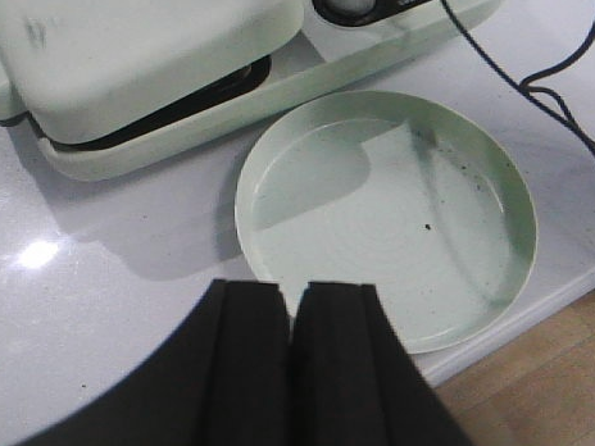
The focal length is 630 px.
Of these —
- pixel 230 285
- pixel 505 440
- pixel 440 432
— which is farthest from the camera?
pixel 505 440

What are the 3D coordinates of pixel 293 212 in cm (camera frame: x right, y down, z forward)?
(-0.3, -0.7, 39.8)

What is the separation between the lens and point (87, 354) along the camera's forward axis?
0.356m

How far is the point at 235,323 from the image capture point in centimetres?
10.0

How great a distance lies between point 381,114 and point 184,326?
358 mm

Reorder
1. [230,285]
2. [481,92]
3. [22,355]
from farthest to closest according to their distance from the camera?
[481,92], [22,355], [230,285]

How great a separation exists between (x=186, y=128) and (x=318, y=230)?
4.03 inches

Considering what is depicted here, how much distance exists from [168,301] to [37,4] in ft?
0.597

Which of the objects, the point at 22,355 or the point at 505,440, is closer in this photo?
the point at 22,355

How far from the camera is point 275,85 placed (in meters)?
0.382

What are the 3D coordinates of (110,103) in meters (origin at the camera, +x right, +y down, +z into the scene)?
(-0.097, -0.063, 0.326)

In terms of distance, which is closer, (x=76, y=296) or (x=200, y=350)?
(x=200, y=350)

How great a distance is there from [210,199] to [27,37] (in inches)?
5.59

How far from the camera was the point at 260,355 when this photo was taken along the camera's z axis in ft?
0.302

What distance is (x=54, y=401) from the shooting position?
343 millimetres

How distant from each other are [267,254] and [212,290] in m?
0.273

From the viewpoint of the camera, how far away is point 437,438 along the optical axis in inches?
3.02

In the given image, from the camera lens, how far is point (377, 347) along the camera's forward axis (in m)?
0.095

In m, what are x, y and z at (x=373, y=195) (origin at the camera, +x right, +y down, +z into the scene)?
(0.050, -0.018, 0.408)

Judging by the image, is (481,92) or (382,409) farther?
(481,92)

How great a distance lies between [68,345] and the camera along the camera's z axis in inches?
14.07

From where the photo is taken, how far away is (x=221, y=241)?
391 millimetres

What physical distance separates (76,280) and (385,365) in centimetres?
31.9
